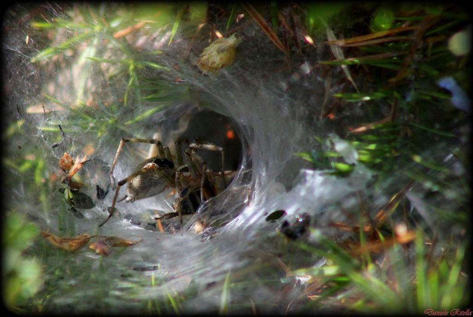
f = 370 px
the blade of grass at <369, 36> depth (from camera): 80mm
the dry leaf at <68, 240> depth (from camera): 91mm
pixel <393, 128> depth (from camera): 77mm
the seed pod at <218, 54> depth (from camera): 96mm
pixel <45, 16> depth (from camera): 107mm
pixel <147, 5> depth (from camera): 94mm
